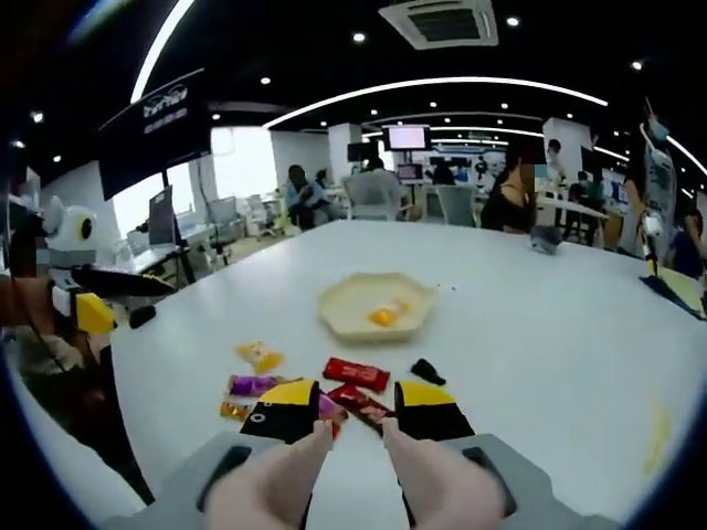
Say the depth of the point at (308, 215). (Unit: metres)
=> 2.680 m
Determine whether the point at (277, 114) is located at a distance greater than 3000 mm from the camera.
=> yes
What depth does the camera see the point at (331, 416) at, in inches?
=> 8.6 in
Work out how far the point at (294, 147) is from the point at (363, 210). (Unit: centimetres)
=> 477.1 cm
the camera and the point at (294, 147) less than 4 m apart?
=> no
